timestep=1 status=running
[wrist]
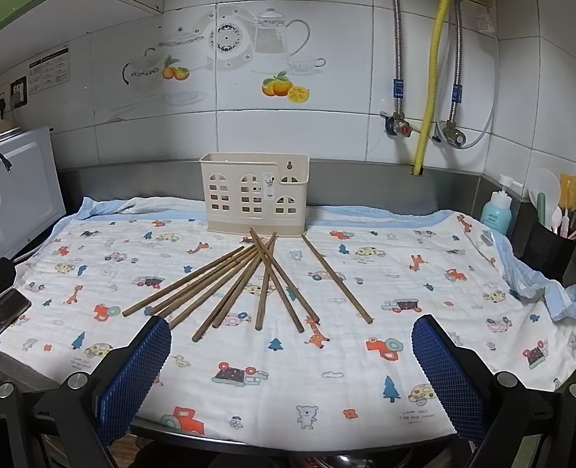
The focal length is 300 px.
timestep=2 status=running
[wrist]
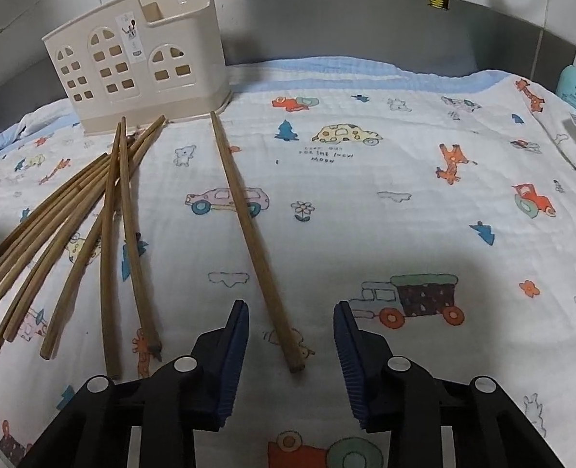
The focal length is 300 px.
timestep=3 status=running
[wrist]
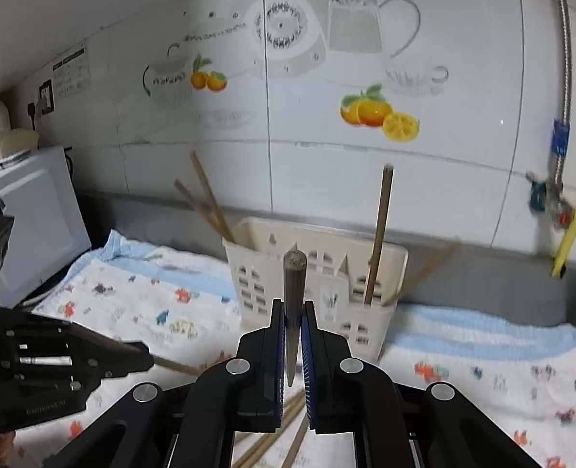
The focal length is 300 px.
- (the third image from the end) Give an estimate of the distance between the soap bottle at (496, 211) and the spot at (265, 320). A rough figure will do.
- 50 cm
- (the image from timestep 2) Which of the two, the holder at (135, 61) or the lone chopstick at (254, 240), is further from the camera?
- the holder
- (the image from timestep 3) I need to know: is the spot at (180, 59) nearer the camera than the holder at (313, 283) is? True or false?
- false
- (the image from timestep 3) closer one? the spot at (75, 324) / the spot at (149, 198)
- the spot at (75, 324)
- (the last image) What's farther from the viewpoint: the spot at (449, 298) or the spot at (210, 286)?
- the spot at (210, 286)
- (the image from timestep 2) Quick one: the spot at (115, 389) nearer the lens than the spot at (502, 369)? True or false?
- true
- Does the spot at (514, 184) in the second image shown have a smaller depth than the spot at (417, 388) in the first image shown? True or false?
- true
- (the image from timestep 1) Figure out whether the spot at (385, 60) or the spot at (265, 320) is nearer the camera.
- the spot at (265, 320)
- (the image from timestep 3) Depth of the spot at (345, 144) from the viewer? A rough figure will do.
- 37 cm
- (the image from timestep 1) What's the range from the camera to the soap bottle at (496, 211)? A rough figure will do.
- 50 cm
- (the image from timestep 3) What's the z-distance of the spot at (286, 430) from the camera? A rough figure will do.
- 26 cm
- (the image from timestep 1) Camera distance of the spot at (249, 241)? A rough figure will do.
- 54 cm
